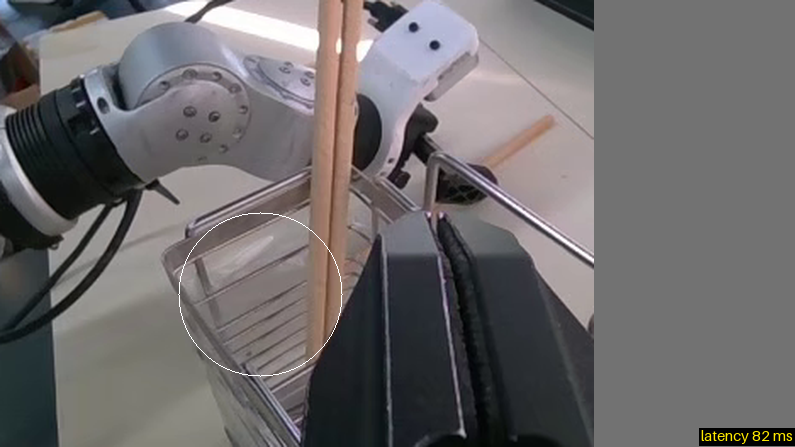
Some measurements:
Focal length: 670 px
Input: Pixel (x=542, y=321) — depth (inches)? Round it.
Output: approx. 3 in
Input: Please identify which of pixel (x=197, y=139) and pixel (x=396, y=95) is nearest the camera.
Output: pixel (x=197, y=139)
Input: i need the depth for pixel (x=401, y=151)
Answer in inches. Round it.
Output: approx. 15 in
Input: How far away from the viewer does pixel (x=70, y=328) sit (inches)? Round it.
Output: approx. 16 in
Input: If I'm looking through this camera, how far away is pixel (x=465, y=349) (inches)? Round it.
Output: approx. 3 in
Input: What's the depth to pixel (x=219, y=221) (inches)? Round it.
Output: approx. 9 in
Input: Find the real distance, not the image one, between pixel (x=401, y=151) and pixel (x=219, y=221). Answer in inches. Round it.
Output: approx. 7 in
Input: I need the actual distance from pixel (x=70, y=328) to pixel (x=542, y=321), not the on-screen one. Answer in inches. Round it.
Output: approx. 14 in
